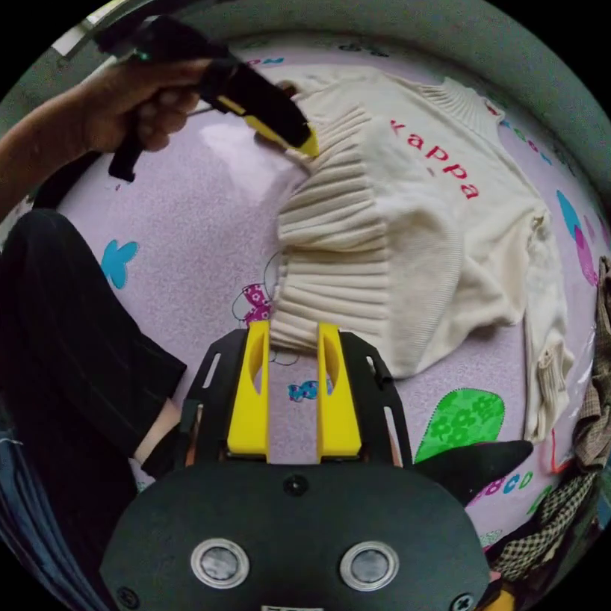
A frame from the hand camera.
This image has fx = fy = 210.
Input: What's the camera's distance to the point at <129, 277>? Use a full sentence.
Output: The depth of the point at <129, 277> is 0.214 metres.
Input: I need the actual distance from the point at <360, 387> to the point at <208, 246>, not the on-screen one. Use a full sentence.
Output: The point at <360, 387> and the point at <208, 246> sit about 0.206 metres from each other.
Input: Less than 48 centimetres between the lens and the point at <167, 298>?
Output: Yes.
